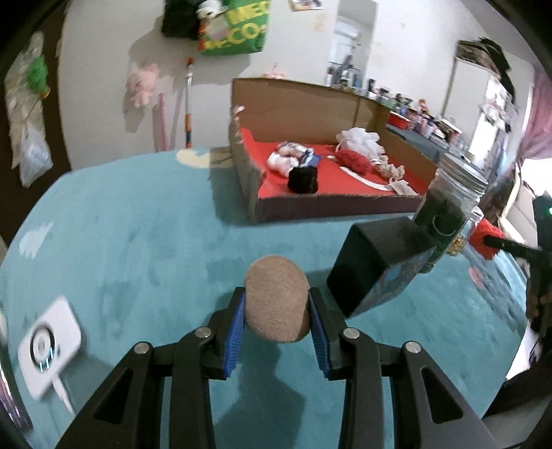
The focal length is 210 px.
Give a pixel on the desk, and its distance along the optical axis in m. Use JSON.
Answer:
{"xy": [131, 242], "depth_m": 0.181}

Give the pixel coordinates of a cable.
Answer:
[62,393]

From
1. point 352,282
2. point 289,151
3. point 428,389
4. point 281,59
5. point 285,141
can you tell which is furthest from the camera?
point 281,59

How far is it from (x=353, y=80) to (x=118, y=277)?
157.2 centimetres

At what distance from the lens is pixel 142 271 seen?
16.0cm

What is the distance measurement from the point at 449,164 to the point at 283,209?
17.5 cm

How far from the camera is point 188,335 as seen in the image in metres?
0.075

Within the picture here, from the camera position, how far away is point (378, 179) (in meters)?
0.359

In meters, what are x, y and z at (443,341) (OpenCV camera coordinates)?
(0.160, 0.098, 0.138)

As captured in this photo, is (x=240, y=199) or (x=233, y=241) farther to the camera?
(x=240, y=199)

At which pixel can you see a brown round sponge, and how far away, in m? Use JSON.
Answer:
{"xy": [276, 299], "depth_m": 0.107}

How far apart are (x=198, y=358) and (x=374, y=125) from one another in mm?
562

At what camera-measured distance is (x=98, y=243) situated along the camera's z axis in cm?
17.1

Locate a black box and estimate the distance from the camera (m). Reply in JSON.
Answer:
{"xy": [376, 266], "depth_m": 0.119}

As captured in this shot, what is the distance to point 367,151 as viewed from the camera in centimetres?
38.0

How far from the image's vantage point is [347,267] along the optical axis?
0.482 ft

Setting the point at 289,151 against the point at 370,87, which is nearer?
the point at 289,151

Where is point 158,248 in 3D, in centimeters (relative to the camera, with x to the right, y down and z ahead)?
(-11.3, 0.9, 18.1)

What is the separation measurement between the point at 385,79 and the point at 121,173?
1.685 metres

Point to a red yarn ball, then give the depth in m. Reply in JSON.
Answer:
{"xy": [354, 161], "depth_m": 0.349}

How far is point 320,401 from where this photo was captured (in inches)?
4.20

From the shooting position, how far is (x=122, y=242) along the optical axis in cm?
17.8
